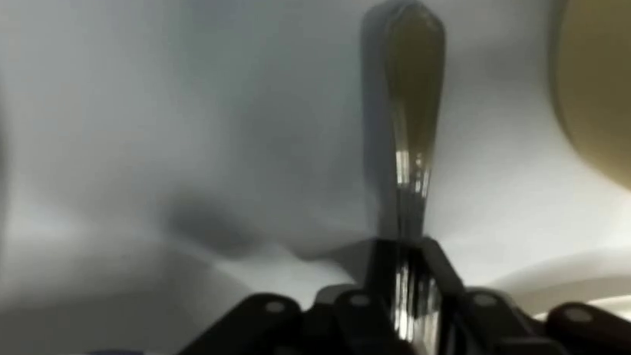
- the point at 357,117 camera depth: 0.160 meters
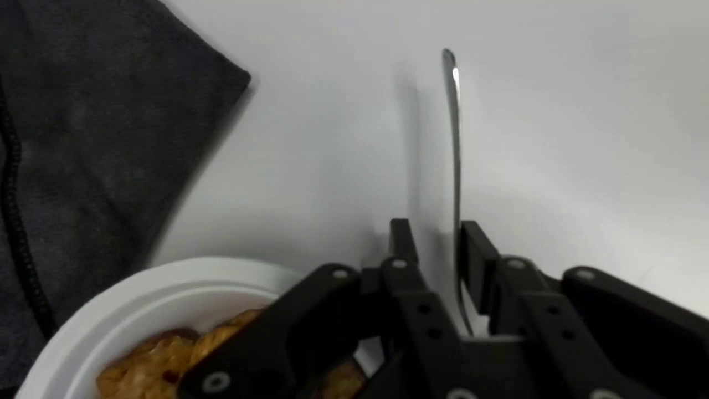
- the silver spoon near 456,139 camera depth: 0.198 meters
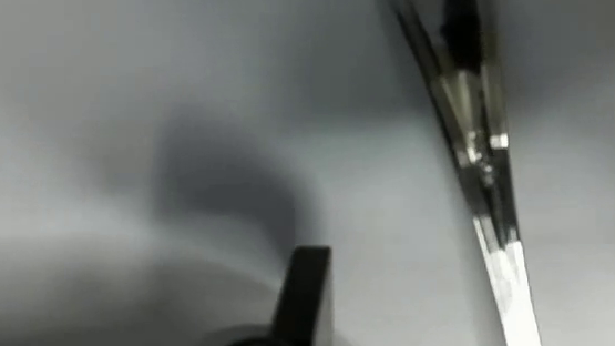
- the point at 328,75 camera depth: 0.162 meters
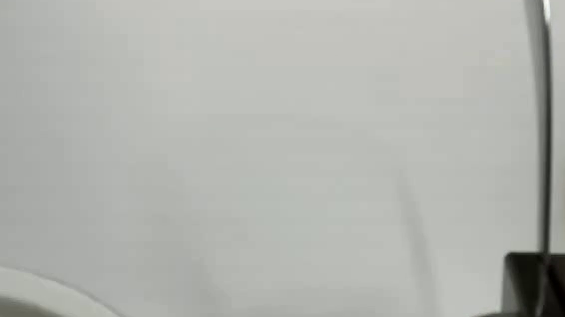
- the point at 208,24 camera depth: 0.334 meters
